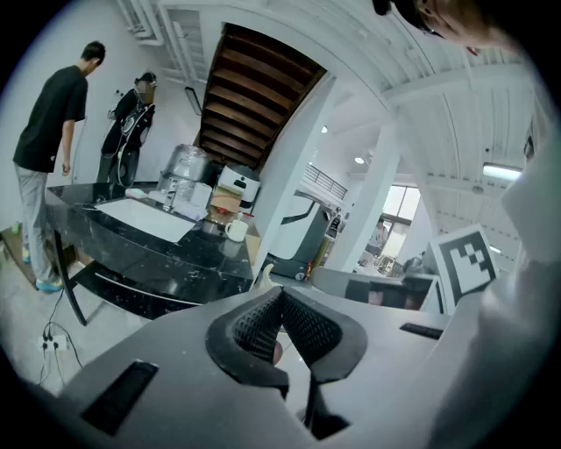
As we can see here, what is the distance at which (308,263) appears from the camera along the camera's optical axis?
1.720 meters

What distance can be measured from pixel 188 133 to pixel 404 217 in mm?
9092

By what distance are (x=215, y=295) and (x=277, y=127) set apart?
2.416 meters

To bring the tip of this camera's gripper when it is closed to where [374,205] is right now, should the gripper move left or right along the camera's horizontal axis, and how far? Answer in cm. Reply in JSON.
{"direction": "right", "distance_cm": 102.0}

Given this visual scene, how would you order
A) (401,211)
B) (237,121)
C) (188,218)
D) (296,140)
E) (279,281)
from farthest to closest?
(401,211) > (237,121) > (279,281) > (296,140) > (188,218)

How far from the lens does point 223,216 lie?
1.444 meters

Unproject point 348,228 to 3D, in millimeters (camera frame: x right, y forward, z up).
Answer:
(801, 1471, -68)

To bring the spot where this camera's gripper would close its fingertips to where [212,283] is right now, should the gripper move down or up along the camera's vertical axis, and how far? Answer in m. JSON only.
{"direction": "down", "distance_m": 0.153}

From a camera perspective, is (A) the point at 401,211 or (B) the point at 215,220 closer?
(B) the point at 215,220

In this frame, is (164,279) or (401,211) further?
(401,211)

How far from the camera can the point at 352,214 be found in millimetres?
1479

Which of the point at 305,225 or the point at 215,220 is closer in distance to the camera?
the point at 215,220

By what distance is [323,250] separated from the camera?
5.950ft

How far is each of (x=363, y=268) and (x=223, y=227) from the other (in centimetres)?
181.8

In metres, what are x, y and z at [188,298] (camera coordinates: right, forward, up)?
(-0.324, 0.373, -0.268)

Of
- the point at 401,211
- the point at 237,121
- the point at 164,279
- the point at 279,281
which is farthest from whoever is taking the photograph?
the point at 401,211

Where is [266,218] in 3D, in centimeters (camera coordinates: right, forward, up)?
(-15.1, 133.5, 4.0)

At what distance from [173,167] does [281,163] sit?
4.741ft

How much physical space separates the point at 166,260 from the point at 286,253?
4.448ft

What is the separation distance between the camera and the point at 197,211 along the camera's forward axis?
2.265ft

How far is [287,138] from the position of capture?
1859 millimetres

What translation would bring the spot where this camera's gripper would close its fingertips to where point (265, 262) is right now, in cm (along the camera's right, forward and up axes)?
(-20.2, 147.3, -43.9)

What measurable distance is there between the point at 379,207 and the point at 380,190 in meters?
0.190

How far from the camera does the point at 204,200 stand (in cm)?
134.3

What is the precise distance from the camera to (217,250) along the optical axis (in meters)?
0.518

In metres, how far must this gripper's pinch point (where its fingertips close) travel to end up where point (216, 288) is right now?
0.413

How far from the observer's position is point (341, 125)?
4612 mm
